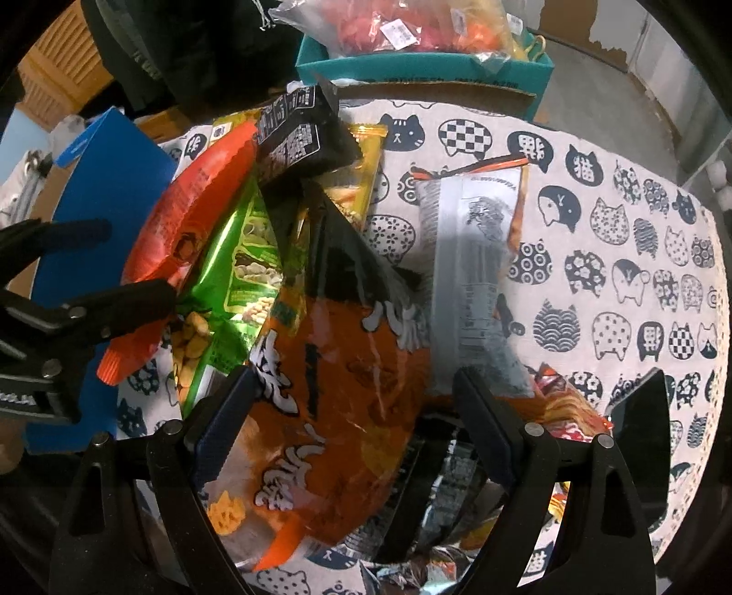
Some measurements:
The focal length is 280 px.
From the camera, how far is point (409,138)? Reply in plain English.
In camera coordinates, point (409,138) has a depth of 18.5 cm.

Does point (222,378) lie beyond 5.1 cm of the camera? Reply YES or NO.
YES

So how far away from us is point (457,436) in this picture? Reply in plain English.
From the lens, point (457,436) is about 13.1 cm away.

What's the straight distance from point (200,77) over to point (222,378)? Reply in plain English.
distance from point (200,77) to point (222,378) is roughly 54.8 cm

